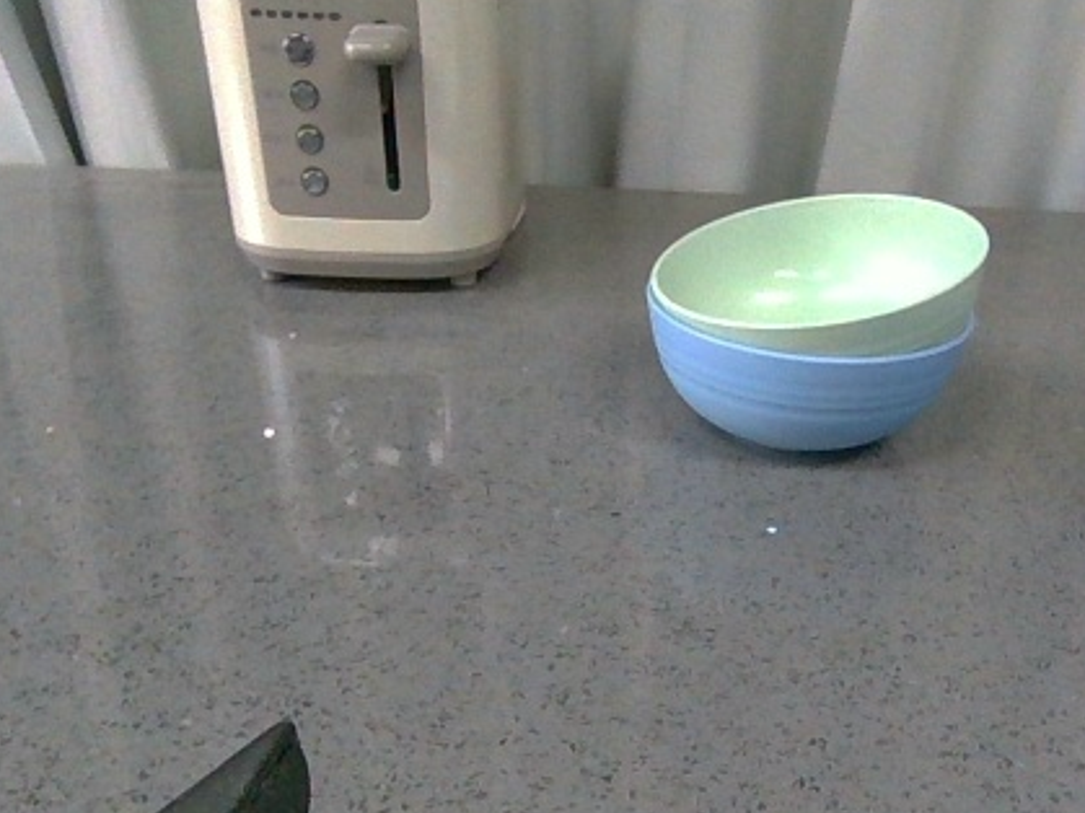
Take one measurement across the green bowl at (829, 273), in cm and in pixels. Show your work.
True size ≈ 13.1 cm
Edges: (651, 275), (980, 275)
Apparent size = 980 - 651 = 329 px
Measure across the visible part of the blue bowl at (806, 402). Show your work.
True size ≈ 11.0 cm
Edges: (664, 367), (943, 387)
Apparent size = √((943 - 664)² + (387 - 367)²) = 280 px
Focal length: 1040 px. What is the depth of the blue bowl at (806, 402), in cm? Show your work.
Distance = focal length · true size / apparent size = 1040 · 11.0 / 280 = 40.9 cm
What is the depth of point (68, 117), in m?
0.800
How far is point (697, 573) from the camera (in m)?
0.352
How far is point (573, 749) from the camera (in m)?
0.279
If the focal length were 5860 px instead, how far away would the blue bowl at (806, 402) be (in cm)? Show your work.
Distance = focal length · true size / apparent size = 5860 · 11.0 / 280 = 230.2 cm
